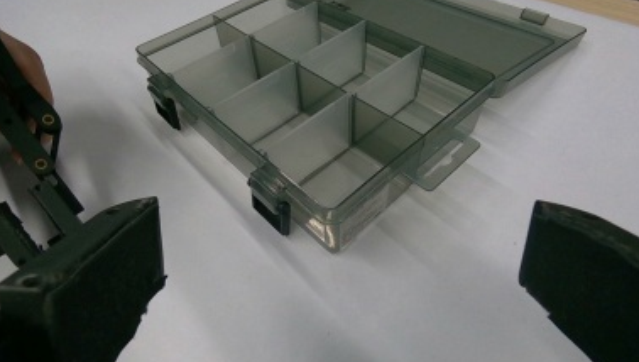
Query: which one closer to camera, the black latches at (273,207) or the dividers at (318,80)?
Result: the black latches
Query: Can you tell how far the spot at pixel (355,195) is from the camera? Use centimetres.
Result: 15.9 cm
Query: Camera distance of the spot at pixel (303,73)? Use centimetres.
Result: 22.5 cm
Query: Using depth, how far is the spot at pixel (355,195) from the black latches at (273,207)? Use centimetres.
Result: 4.3 cm
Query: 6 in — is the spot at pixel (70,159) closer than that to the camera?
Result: nope
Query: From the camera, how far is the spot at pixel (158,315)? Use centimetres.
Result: 17.1 cm
